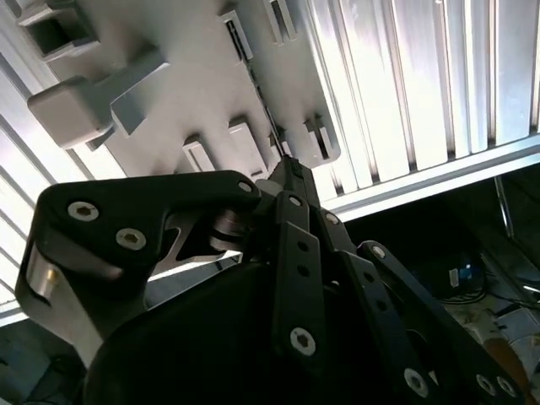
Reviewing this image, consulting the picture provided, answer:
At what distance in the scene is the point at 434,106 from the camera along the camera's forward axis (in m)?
0.313

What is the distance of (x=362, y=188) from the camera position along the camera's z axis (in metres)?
0.364

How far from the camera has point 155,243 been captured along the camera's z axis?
7.8cm

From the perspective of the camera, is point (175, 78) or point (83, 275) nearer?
point (83, 275)

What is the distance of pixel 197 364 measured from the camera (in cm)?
6.0

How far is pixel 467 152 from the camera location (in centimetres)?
34.1

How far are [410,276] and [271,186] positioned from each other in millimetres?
63

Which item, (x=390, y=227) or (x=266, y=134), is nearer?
(x=266, y=134)

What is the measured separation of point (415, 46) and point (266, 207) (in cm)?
24.6

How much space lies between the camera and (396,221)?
1.289 m

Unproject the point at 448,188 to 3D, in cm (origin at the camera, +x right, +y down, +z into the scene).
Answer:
(19.6, -1.2, 36.3)

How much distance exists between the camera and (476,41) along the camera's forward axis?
282 mm

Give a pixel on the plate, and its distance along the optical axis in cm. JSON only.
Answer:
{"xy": [262, 106], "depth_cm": 30.3}

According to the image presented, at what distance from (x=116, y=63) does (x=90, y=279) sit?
0.864 ft

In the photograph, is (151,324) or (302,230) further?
(302,230)

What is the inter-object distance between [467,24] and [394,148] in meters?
0.119

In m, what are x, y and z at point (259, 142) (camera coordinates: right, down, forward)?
(-0.009, -0.055, 0.322)

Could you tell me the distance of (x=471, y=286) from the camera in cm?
118.4
